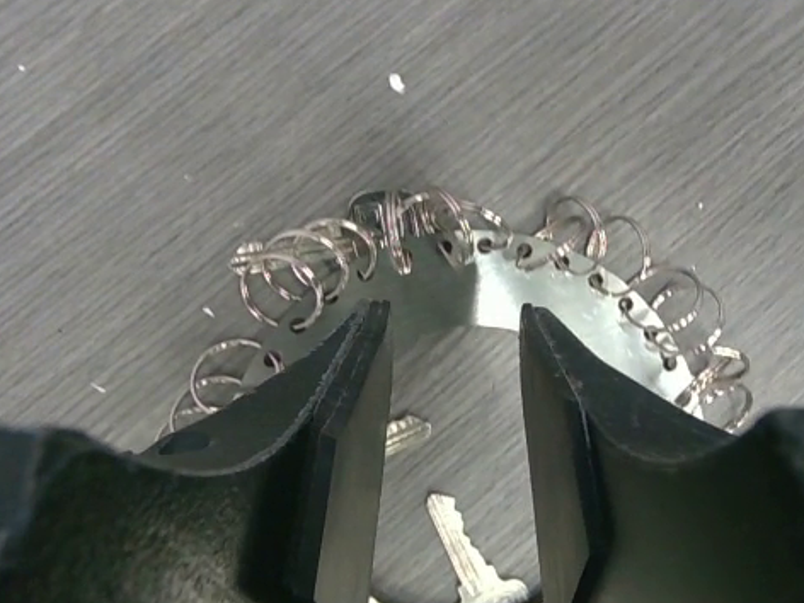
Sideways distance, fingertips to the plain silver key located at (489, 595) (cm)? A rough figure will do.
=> 1 centimetre to the right.
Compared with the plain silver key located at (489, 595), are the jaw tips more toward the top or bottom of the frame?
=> The jaw tips are closer to the top edge than the plain silver key located at (489, 595).
